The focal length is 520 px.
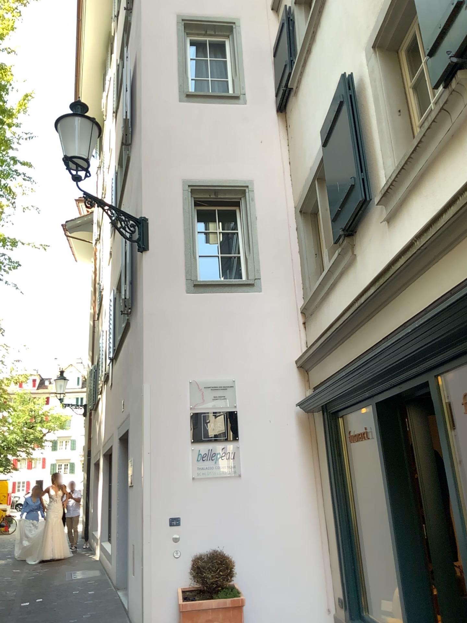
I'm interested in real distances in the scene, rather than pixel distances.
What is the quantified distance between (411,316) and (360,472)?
7.21 feet

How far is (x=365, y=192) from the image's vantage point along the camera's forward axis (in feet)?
12.3

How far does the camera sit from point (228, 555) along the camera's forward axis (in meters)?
4.64

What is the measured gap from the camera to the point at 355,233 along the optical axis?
4.11 metres

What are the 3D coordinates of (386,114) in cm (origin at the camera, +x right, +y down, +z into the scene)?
(108, -139, 369)

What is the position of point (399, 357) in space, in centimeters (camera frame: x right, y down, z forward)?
(97, 28, 307)

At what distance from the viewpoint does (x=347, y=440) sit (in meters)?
4.67

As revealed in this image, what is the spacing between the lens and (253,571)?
182 inches

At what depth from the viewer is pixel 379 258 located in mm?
3615

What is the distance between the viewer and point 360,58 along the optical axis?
4016mm

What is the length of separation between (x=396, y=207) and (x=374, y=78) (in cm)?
117

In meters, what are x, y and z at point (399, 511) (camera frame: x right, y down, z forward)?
(1.21, 1.48, 3.82)

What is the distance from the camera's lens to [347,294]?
13.9 ft

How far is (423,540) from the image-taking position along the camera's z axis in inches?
148

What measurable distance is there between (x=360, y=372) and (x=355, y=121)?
1.95 metres
